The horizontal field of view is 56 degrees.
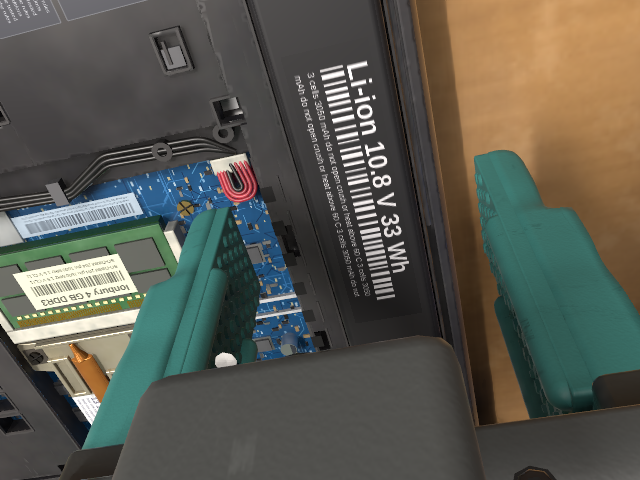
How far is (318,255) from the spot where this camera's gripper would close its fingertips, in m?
0.032

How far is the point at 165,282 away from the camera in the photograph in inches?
5.17

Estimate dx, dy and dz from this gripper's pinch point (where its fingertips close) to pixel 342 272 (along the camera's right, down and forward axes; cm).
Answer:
(-0.3, 1.4, 2.7)

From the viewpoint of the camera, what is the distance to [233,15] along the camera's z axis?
5.76 inches

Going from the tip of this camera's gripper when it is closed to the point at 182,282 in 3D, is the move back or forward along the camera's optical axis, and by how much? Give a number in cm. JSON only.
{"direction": "back", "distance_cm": 2.9}

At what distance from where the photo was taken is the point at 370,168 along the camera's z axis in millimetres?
164

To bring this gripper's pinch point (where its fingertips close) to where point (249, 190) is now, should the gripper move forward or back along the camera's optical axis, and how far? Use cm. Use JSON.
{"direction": "forward", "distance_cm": 2.0}

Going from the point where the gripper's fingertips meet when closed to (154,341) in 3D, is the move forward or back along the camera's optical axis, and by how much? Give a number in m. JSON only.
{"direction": "back", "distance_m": 0.043}

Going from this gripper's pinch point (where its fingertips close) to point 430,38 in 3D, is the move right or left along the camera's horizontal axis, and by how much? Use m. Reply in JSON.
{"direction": "right", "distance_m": 0.022}

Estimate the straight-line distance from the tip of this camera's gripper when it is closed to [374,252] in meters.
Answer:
0.024

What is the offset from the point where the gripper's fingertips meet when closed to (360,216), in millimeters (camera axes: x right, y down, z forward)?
(1, -3, 15)

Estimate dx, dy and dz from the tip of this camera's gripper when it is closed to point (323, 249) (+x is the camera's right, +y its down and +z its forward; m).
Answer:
(-0.009, 0.007, 0.023)

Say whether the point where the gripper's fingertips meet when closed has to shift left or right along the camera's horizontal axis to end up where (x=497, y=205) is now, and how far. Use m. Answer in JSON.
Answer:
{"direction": "right", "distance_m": 0.027}

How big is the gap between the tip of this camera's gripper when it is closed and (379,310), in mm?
45

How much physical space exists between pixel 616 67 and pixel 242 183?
11.7 centimetres

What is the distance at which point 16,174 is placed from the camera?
0.179 m

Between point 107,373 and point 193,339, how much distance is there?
12.7cm

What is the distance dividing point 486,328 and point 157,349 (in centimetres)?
16.0

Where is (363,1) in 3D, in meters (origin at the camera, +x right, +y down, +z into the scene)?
(0.010, -0.056, 0.140)

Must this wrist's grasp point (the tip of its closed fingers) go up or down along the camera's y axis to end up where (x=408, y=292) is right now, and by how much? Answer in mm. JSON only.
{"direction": "down", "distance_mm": 20}
